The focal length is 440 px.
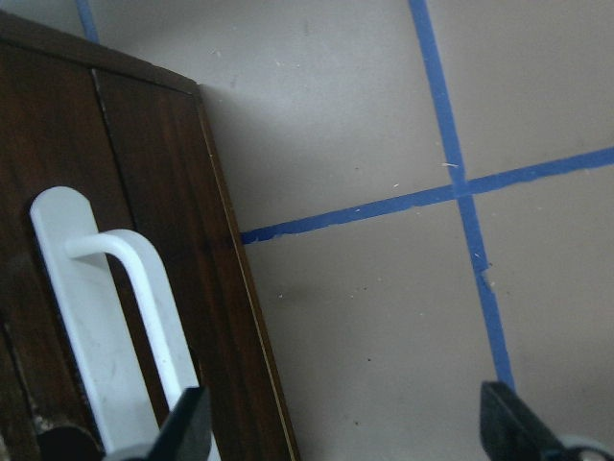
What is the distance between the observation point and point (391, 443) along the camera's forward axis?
0.326 metres

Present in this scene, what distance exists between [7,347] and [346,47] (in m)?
0.251

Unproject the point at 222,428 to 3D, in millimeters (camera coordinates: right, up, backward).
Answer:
(-53, -116, -256)

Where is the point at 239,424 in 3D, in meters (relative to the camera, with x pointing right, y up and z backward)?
(-0.046, -0.122, -0.275)

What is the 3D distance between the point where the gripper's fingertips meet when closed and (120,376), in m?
0.094

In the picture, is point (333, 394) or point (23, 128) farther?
point (333, 394)

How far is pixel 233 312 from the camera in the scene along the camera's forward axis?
0.977ft

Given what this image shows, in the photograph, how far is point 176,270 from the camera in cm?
24.6

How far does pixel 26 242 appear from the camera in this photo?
0.161 meters

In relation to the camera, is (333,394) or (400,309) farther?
(333,394)

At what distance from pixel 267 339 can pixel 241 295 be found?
47 millimetres

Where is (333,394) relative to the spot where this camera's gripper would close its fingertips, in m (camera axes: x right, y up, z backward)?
(0.005, -0.065, -0.173)

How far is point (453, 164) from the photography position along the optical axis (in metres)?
0.288

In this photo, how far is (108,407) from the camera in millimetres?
175

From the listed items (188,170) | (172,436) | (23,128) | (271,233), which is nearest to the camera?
(172,436)

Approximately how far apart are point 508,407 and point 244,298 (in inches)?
8.57

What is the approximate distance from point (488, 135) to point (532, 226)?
64 mm

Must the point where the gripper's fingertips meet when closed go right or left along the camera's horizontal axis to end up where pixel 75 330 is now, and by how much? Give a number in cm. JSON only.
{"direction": "left", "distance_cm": 10.1}

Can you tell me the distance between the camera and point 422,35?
0.926 ft

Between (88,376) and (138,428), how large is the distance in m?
0.035

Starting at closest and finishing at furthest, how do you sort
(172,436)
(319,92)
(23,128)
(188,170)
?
1. (172,436)
2. (23,128)
3. (188,170)
4. (319,92)

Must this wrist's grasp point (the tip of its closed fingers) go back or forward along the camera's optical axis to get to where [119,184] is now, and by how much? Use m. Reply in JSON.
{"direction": "forward", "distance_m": 0.057}

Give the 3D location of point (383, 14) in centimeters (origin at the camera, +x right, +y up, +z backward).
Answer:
(4.6, 13.8, -28.7)

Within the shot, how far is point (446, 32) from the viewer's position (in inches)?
10.95

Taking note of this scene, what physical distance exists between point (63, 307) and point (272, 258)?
17.5 centimetres

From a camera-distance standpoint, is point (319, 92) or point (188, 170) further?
point (319, 92)

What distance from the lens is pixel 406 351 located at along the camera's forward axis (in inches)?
12.34
